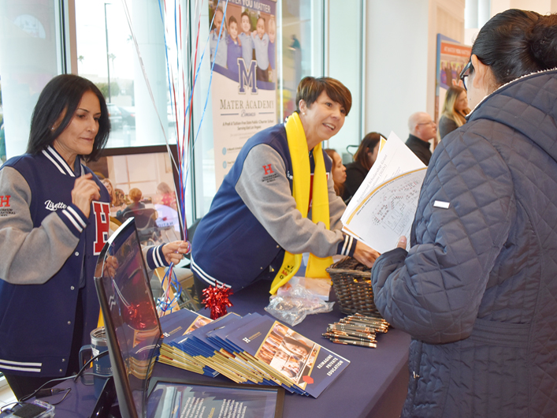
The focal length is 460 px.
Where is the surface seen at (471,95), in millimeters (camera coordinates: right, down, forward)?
(440, -259, 1065)

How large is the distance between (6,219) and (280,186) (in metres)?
0.91

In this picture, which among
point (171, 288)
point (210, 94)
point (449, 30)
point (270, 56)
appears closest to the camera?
point (171, 288)

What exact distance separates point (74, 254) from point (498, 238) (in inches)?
49.8

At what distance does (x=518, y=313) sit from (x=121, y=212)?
6.62ft

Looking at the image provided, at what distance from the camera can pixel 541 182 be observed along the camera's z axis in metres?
0.88

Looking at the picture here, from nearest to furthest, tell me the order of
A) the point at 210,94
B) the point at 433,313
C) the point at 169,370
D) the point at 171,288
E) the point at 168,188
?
the point at 433,313 < the point at 169,370 < the point at 171,288 < the point at 168,188 < the point at 210,94

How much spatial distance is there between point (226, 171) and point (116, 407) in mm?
2604

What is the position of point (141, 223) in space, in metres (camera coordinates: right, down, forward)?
(-0.77, 0.08, 2.59)

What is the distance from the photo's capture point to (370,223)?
1.33 meters

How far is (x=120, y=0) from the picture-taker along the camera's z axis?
9.32 ft

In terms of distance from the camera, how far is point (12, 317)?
4.75 feet

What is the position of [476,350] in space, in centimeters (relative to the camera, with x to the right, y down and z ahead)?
(40, 29, 96)

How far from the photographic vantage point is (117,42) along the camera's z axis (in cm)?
289

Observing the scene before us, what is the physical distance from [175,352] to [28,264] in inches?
22.3

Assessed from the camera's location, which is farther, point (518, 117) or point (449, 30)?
point (449, 30)

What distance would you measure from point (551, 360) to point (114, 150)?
2100mm

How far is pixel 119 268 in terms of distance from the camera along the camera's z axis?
841mm

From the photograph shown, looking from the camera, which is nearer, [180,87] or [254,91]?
[180,87]

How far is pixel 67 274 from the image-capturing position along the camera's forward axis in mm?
1499

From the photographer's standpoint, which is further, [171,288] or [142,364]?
[171,288]

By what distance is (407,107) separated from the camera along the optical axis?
579 cm

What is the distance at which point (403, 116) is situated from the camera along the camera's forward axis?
5828 mm
